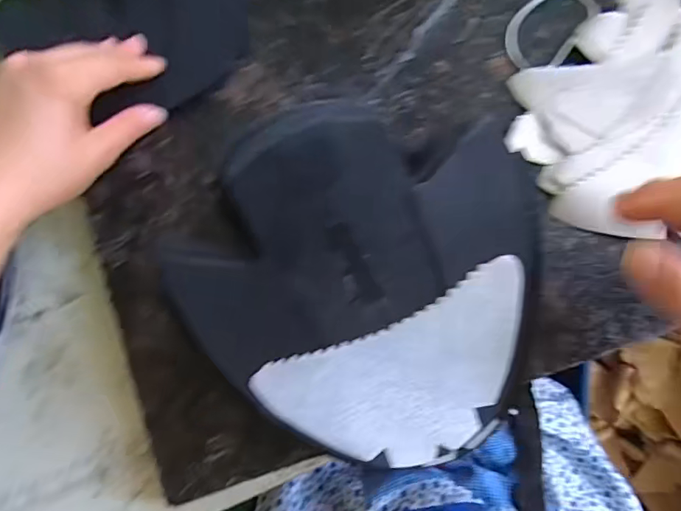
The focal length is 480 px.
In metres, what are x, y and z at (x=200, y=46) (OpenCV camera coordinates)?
(-0.100, -0.149, 0.371)

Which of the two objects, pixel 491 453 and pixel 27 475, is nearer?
pixel 27 475

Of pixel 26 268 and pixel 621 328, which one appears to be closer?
pixel 621 328

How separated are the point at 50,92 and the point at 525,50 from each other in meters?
0.30

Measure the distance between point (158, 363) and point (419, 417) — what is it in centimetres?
18.7

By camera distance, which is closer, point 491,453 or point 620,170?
point 620,170

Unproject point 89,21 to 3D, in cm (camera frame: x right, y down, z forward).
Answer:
(-17.9, -16.6, 37.8)

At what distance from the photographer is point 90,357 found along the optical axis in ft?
1.18

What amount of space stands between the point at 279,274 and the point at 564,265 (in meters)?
0.19

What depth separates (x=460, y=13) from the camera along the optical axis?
0.36 m

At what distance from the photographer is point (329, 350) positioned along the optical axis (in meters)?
0.25

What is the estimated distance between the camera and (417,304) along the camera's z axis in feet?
0.82

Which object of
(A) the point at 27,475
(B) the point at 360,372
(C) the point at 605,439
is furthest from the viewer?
(C) the point at 605,439

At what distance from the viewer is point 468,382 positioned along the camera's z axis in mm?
242

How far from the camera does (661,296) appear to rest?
0.20 m

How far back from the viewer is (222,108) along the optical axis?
1.205 feet

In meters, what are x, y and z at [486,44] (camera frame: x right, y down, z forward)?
(0.106, -0.149, 0.352)

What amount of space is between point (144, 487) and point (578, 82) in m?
0.41

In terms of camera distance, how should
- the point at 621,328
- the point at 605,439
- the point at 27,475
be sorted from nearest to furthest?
the point at 621,328 < the point at 27,475 < the point at 605,439

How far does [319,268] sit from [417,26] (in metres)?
0.21

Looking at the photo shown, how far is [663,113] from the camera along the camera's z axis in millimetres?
315

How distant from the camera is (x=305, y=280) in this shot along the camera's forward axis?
0.26 m

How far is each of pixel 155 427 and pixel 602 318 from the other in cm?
30.9
